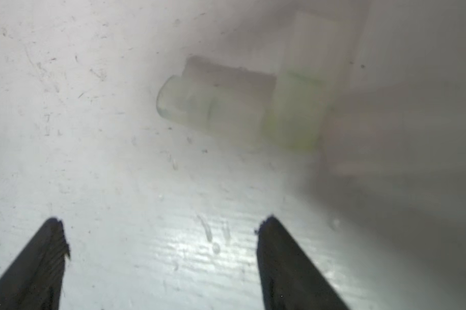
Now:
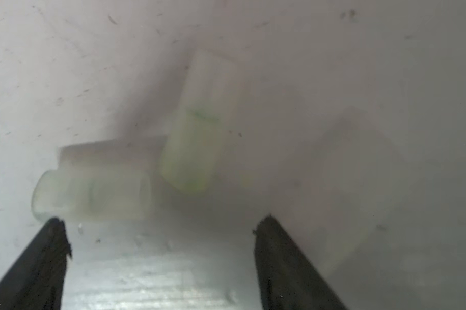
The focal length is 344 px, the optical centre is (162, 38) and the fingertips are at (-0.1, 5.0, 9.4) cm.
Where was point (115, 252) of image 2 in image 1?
[220, 164]
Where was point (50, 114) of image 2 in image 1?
[167, 34]
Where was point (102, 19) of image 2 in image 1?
out of view
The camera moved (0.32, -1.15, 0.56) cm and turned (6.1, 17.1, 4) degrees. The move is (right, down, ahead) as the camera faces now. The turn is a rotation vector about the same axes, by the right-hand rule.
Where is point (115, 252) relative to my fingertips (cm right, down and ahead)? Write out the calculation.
Same point in image 1: (220, 164)
Lens distortion: small
Corrected for the turn = (220, 164) rotated by (-6.1, -17.1, -4) degrees = (127, 205)
Parallax in y = 205 − 252 = -47 px
Pixels from centre = 205 − 38 = 167 px
Depth = (focal length × move down − pixels from centre × move ahead) ÷ parallax = (344 × (-1.15) − 167 × 0.56) ÷ (-47) = (-395.6 − 93.52) ÷ (-47) = -489.12 ÷ (-47) = 10.4 cm
Right of the camera ≈ -1.4 cm
Down from the camera ≈ 6.1 cm
From the fingertips = (right, down, depth) − fingertips = (-1.4, 6.1, 10.4) − (-0.1, 5.0, 9.4) = (-1.3, 1.1, 1.0) cm
Between the fingers? maybe
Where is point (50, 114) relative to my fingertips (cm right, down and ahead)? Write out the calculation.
Same point in image 1: (167, 34)
Lens distortion: small, but non-square pixels can throw off triangulation
Depth by eye ≈ 12.1 cm
Right of the camera ≈ -4.0 cm
Down from the camera ≈ 2.5 cm
From the fingertips = (right, down, depth) − fingertips = (-4.0, 2.5, 12.1) − (-0.1, 5.0, 9.4) = (-3.9, -2.5, 2.7) cm
Between the fingers? no
